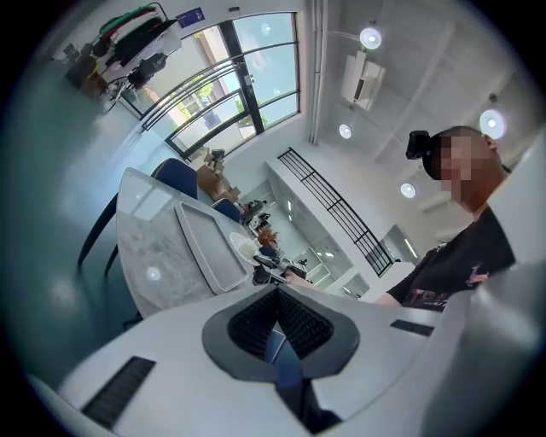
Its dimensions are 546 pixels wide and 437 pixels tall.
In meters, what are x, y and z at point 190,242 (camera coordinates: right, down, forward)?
(-0.289, 0.079, 0.395)

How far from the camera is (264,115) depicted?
3594mm

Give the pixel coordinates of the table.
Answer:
(150, 257)

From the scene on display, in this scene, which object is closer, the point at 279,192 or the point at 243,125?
the point at 243,125

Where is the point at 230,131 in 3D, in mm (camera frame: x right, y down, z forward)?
(-1368, -2742, 3453)

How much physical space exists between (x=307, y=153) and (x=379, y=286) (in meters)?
5.690

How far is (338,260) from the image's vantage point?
4504 millimetres

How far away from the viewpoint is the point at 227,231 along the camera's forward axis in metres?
0.852

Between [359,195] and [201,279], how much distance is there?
5.108 metres

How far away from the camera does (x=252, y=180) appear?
5.551 m

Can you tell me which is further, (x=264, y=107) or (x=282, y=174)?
(x=282, y=174)

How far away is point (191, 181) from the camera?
67.6 cm

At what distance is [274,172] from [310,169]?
147.5 centimetres

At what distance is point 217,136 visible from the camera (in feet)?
10.837

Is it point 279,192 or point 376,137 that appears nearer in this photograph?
point 376,137

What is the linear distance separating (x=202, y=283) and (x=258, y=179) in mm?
5734

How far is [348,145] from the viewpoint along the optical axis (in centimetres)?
468.1

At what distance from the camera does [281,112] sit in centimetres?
377.7
